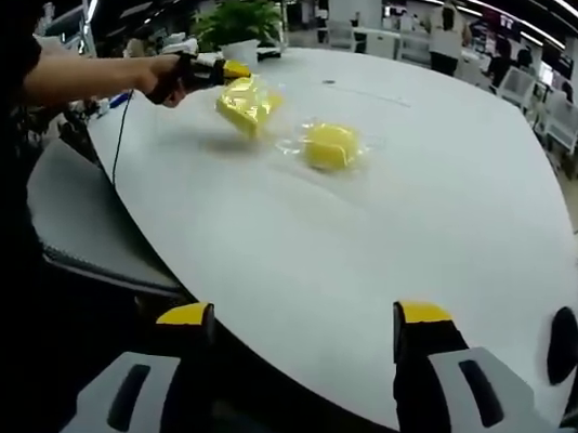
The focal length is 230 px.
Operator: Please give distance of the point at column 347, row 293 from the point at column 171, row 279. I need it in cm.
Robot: 19 centimetres
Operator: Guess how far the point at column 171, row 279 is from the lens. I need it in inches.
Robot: 9 inches
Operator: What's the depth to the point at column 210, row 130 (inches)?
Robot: 17 inches
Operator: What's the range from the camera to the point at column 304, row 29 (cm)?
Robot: 396 centimetres
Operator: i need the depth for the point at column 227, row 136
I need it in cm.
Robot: 41 centimetres
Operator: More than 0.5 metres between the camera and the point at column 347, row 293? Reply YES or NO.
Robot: NO
